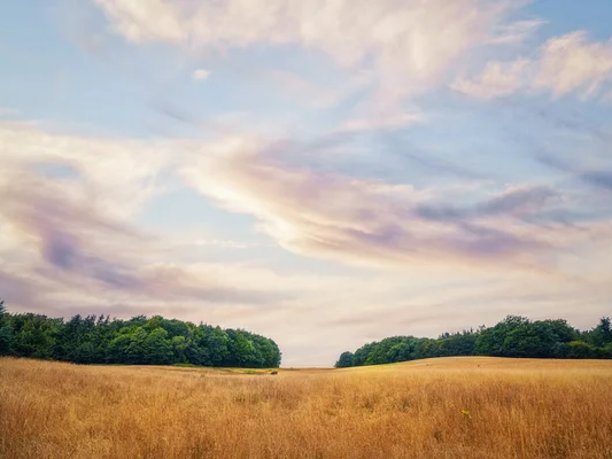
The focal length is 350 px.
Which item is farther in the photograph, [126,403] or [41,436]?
[126,403]

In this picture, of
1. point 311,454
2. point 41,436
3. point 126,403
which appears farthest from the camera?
point 126,403

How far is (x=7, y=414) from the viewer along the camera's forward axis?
863 centimetres

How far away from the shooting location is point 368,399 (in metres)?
14.6

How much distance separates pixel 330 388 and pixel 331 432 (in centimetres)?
1028

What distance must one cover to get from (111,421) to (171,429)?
2.67m

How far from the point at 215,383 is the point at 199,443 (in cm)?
1847

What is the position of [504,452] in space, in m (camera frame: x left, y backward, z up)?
(-4.00, -6.82, -4.49)

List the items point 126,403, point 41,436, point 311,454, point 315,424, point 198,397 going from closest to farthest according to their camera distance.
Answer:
point 311,454 < point 41,436 < point 315,424 < point 126,403 < point 198,397

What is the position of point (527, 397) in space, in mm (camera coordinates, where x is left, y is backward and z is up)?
(-7843, -11963, -5951)

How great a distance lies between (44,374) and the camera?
18.5 meters

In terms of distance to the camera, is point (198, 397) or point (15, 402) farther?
point (198, 397)

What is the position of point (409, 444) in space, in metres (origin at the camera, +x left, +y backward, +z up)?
(-2.24, -7.40, -4.65)

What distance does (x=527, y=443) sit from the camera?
7.44m

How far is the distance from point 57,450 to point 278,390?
1235cm

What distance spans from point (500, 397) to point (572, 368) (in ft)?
80.5

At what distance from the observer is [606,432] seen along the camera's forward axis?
25.5 feet

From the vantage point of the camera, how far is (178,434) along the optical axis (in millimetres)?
7526

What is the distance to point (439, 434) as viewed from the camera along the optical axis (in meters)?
8.66

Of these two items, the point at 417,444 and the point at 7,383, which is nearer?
the point at 417,444

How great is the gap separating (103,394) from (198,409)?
609 cm

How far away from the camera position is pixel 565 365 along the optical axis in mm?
36960

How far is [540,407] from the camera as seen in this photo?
34.2 ft
